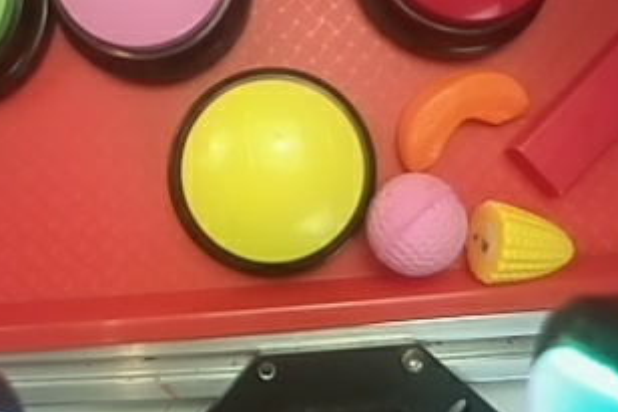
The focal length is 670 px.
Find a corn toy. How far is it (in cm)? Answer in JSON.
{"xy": [516, 244], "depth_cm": 26.2}
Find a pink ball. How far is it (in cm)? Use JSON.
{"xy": [416, 224], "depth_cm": 25.8}
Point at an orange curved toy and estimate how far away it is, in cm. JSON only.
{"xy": [458, 119], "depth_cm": 28.1}
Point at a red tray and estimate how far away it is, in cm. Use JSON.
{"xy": [83, 278], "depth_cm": 28.7}
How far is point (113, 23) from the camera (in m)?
0.263
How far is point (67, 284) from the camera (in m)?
0.286
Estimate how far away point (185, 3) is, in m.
0.264
